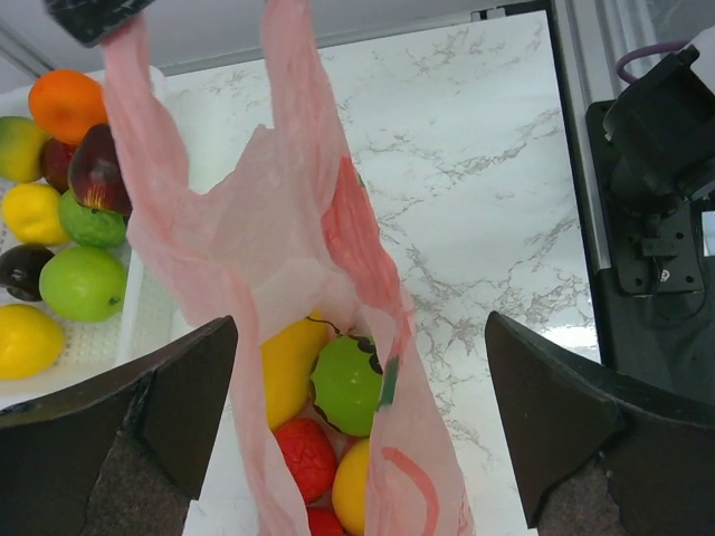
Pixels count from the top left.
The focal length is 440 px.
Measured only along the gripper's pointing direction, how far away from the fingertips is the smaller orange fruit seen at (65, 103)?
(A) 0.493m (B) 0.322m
(B)
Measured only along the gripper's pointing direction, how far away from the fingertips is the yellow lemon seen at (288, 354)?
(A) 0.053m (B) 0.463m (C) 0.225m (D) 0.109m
(D)
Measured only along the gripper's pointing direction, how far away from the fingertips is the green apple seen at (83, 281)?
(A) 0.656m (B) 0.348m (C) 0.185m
(C)
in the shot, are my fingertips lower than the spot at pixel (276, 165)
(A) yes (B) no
(A)
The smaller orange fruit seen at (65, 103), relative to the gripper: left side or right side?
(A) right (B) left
(B)
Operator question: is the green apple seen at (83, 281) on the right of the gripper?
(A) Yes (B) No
(B)
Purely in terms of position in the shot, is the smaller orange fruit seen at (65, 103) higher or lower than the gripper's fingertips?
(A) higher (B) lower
(A)
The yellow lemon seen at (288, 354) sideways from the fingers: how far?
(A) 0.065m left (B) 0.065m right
(A)
